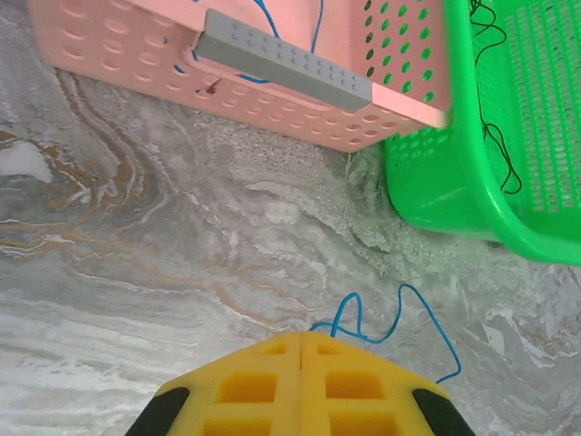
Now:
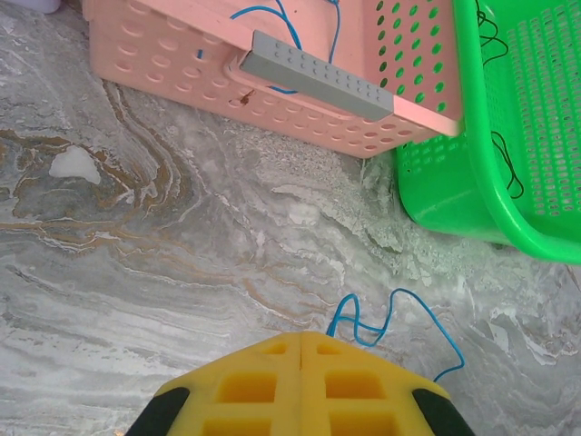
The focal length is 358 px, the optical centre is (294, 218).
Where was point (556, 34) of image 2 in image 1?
[558, 20]
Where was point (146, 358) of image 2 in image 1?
[102, 371]
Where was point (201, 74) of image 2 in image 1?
[161, 62]
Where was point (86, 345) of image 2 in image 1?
[33, 359]
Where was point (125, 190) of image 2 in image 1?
[80, 188]
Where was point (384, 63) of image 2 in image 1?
[371, 50]
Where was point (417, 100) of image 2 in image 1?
[404, 90]
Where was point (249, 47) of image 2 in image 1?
[201, 28]
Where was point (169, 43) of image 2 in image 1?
[115, 24]
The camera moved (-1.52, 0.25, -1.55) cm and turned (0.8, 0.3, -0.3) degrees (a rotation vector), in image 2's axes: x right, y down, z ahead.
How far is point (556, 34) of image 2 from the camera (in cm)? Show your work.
Same point in image 1: (558, 20)
Lens distortion: small
Corrected for the turn = (558, 20) rotated by (-0.8, -0.3, 0.3) degrees = (554, 29)
Disparity in y = 29 - 34 = -5 px, too small to triangulate
Depth ≈ 39.7 cm
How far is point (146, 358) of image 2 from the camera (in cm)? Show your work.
Same point in image 1: (102, 371)
Lens distortion: small
Corrected for the turn = (102, 371) rotated by (-0.8, -0.3, 0.3) degrees = (98, 376)
Disparity in x = 98 - 146 = -48 px
Pixels from centre = 98 - 294 = -196 px
Depth = (focal length · move right - pixels from centre · move ahead) / disparity = (358 · (-1.52) - (-196) · (-1.55)) / (-48) = (-544.16 - 303.8) / (-48) = -847.96 / (-48) = 17.7 cm
